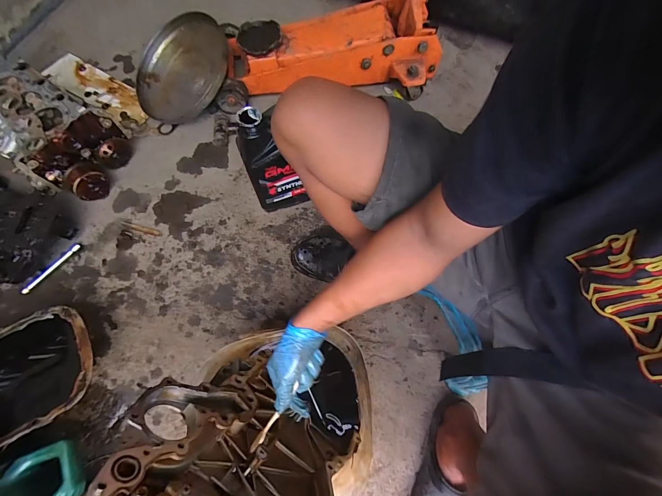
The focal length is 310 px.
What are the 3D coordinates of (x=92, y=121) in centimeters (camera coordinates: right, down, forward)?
(-58.5, -31.0, 76.3)

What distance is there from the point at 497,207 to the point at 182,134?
897 millimetres

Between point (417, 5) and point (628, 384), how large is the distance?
87.1cm

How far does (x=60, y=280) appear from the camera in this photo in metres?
0.742

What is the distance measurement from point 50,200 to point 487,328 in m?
0.983

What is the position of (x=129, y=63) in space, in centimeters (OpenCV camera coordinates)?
(-64.6, -59.0, 99.3)

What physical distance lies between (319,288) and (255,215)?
10.27 inches

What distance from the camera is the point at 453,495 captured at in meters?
0.530

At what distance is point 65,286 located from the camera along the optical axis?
2.416 ft

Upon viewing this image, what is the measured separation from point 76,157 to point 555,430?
1054 mm

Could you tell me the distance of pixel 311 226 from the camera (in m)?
0.796

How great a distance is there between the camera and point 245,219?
31.75 inches

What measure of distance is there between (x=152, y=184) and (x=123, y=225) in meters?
0.130

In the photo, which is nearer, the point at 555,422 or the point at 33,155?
the point at 555,422

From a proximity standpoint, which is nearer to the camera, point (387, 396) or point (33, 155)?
point (387, 396)

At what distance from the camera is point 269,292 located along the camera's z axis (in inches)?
29.08

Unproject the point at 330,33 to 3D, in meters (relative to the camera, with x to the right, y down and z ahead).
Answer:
(-0.002, -0.579, 0.836)

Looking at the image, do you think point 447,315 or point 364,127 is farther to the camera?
point 447,315

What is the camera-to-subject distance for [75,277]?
29.47 inches

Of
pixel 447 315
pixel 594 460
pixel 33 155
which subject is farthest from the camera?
pixel 33 155

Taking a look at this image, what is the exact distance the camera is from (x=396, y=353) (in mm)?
695

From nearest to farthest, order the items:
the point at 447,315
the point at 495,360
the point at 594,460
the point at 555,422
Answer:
the point at 594,460, the point at 555,422, the point at 495,360, the point at 447,315

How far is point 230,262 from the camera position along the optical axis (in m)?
0.764
